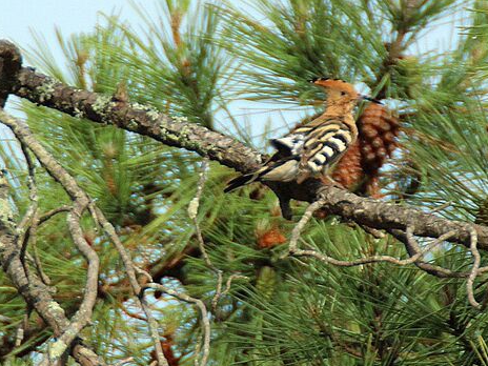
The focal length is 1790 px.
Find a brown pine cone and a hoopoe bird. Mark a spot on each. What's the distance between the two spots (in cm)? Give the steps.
Brown pine cone: pixel (368, 150), depth ≈ 291.5 cm
Hoopoe bird: pixel (310, 142), depth ≈ 249.9 cm
Offset in the image plane ≈ 9.4 cm
Depth offset = 291.5 - 249.9 = 41.6 cm
Distance = √(offset in the image plane² + depth offset²) = √(9.4² + 41.6²) = 42.6 cm
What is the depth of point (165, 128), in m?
2.29
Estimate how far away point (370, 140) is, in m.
2.92
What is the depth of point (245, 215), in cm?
295.2
